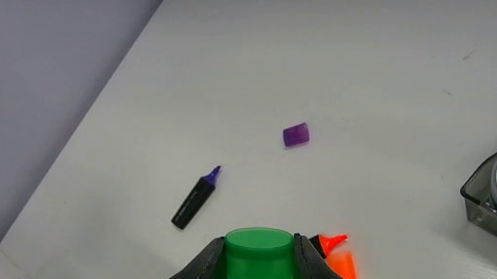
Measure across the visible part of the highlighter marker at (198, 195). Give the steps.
Physical span ≈ 9.9 cm
Endpoints: (176, 226), (220, 166)
Span in the image = √((220 − 176)² + (226 − 166)²) = 74 px
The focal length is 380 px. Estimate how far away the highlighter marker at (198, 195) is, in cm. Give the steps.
Depth = focal length × physical span / span in the image = 380 × 9.9 / 74 = 50.8 cm
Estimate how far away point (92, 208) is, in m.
0.613
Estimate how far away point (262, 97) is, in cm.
55.2
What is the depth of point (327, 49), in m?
0.537
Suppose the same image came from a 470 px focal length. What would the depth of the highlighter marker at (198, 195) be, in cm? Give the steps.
Depth = focal length × physical span / span in the image = 470 × 9.9 / 74 = 62.9 cm
